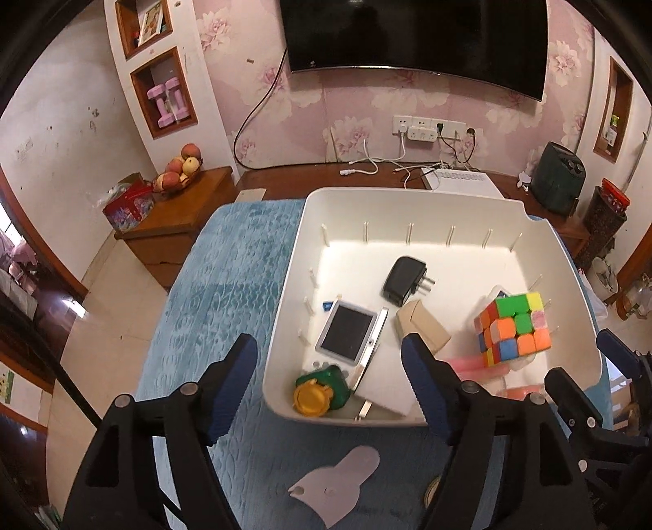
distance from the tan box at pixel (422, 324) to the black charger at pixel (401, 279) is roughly 0.058 m
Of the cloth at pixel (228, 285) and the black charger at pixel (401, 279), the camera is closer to the black charger.
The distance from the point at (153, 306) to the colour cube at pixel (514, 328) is 1.457 m.
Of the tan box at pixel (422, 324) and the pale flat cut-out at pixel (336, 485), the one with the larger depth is the tan box.
